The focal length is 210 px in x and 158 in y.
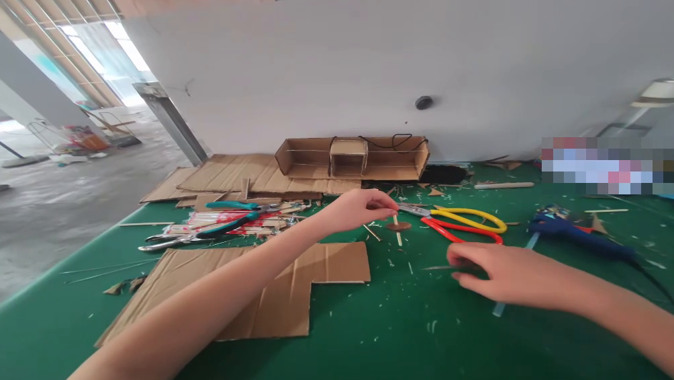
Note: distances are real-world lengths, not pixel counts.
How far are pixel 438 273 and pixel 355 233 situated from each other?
5.80 inches

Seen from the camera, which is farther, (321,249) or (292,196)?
(292,196)

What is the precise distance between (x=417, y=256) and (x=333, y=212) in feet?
0.532

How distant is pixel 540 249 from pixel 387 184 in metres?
0.299

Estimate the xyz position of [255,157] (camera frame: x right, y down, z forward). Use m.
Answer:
(-0.225, -0.118, 0.590)

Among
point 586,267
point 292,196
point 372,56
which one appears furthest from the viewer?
point 372,56

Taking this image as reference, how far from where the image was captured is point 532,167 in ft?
1.756

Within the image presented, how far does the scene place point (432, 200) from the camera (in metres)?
0.439

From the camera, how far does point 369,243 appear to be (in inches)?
13.51

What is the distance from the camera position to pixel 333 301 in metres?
0.257

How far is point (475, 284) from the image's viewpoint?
227mm

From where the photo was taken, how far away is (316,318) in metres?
0.240

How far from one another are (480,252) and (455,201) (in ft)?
0.704

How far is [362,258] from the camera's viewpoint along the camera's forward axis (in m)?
0.309

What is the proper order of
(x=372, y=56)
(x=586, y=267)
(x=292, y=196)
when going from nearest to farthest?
(x=586, y=267)
(x=292, y=196)
(x=372, y=56)

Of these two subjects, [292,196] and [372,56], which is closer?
[292,196]

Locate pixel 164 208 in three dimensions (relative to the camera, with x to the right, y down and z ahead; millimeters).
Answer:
(-390, 57, 472)

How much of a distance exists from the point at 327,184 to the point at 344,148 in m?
0.104

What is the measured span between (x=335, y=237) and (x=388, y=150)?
270 millimetres

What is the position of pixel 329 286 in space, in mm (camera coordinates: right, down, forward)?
(-11, 173, 276)

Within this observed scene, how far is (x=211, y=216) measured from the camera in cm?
43.1

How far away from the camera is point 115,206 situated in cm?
188.1
